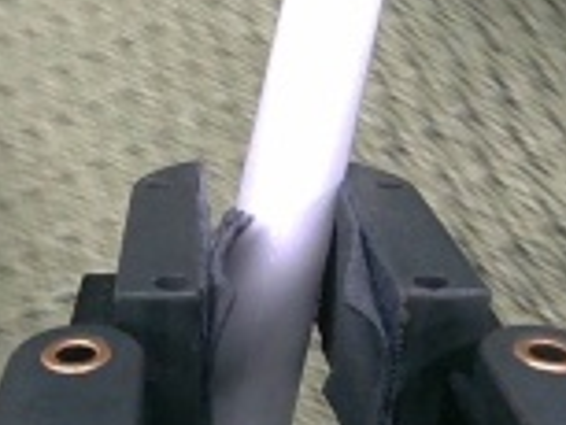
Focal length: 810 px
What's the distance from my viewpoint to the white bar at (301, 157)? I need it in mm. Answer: 106 millimeters
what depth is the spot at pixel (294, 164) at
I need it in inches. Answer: 4.2 inches
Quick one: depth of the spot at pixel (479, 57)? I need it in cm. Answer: 27.8 centimeters
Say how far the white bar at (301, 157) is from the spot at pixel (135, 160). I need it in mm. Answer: 178 millimeters
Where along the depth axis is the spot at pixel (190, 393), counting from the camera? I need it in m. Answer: 0.083 meters
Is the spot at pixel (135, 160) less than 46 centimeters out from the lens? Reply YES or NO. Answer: YES
